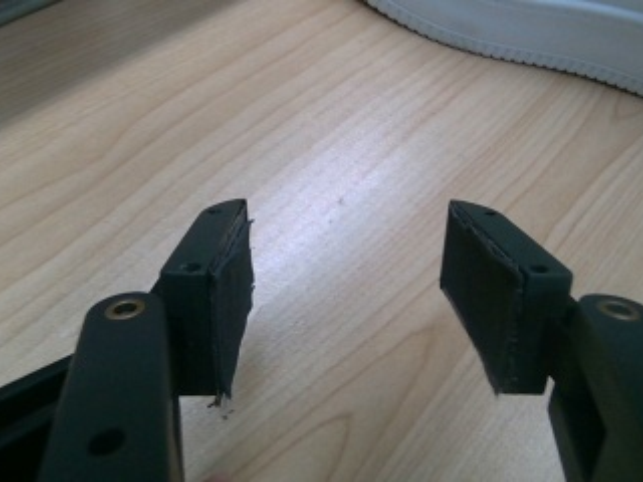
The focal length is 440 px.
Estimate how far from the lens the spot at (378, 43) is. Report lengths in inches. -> 7.8 in.
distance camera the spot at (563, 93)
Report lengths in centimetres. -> 20.2 cm.
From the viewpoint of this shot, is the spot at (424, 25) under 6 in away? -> No.
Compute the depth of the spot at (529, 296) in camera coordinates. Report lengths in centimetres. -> 7.7 cm.
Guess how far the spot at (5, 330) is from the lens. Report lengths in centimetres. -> 12.8 cm.
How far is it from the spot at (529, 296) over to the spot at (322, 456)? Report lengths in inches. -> 3.2 in.
